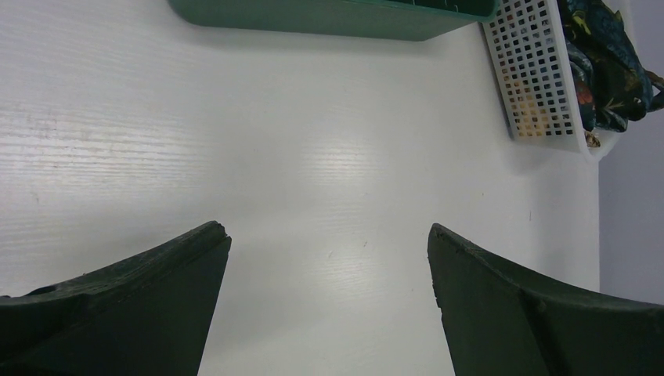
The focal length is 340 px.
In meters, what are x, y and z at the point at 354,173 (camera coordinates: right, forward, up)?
(0.017, 0.337, 0.018)

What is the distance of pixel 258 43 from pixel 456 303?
255 millimetres

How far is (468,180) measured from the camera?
0.45 metres

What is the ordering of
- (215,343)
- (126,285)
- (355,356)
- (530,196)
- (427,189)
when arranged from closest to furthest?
1. (126,285)
2. (215,343)
3. (355,356)
4. (427,189)
5. (530,196)

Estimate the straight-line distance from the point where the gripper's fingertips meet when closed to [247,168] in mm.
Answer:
146

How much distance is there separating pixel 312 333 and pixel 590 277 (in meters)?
0.66

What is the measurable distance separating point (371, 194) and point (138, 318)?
280 mm

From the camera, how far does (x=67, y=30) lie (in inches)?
8.21

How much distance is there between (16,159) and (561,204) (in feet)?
2.38

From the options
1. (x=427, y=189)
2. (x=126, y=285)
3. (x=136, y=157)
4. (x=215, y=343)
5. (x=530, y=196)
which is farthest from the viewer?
(x=530, y=196)

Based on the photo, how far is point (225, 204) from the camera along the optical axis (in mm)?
263

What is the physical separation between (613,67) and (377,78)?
1.022 feet

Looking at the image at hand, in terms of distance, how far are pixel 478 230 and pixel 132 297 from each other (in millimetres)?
446

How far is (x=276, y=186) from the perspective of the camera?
28.9cm

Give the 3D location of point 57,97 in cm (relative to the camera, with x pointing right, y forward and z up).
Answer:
(-17.1, 20.6, 5.8)

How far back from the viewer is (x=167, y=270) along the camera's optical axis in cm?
9.8

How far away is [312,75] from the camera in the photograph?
1.017ft

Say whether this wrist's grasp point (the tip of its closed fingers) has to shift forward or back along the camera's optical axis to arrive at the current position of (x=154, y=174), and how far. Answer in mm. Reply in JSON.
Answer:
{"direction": "forward", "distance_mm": 86}

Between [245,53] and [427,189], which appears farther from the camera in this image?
[427,189]

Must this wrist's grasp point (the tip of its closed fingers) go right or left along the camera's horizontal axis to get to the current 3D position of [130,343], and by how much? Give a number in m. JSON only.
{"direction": "left", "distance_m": 0.045}

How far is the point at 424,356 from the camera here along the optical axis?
1.291ft

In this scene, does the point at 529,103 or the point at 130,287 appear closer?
the point at 130,287

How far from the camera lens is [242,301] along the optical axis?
27.0 cm

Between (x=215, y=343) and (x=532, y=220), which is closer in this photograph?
(x=215, y=343)

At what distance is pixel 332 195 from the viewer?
0.32 m

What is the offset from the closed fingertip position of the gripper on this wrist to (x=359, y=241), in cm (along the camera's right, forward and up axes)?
(2.7, 19.0, -3.3)

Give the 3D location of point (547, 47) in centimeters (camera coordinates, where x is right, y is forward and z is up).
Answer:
(24.8, 39.5, 17.0)
